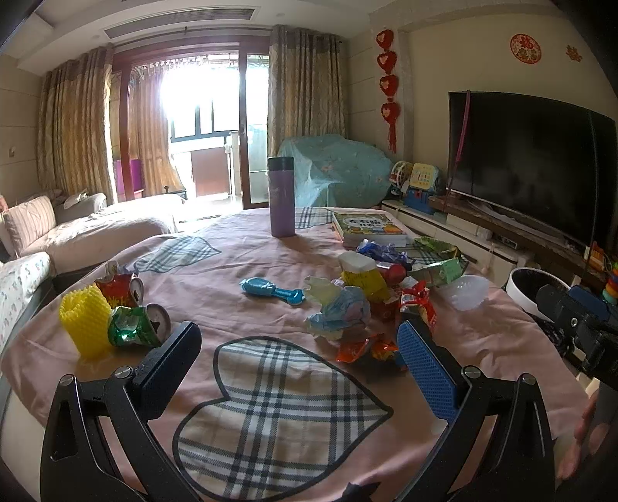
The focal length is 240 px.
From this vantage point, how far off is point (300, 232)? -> 61.0 centimetres
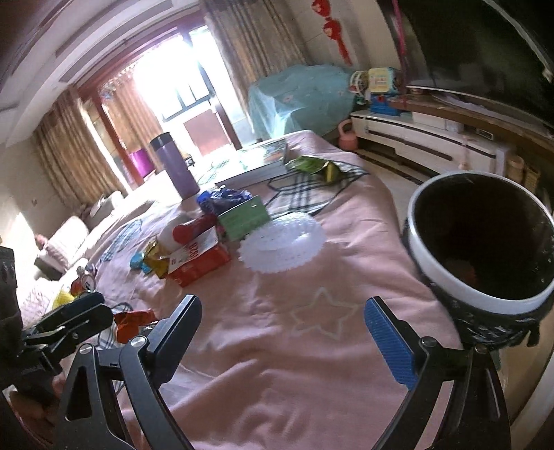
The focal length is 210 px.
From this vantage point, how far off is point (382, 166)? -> 125.4 centimetres
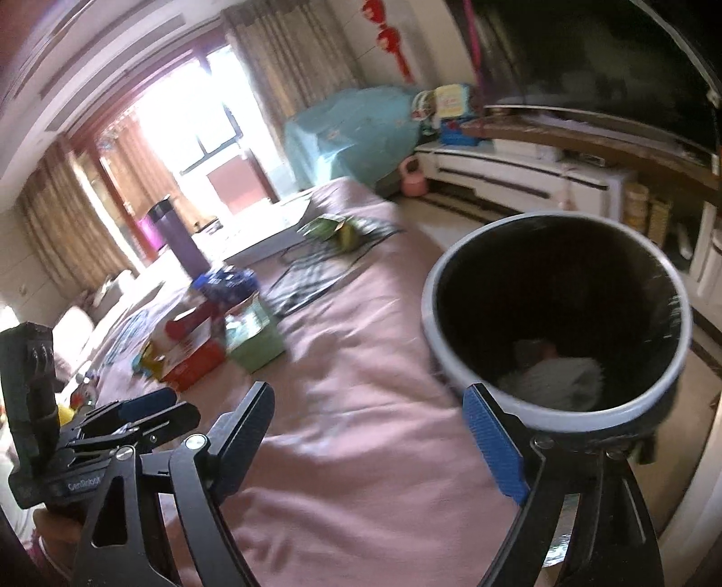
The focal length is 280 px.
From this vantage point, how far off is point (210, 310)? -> 31.6 centimetres
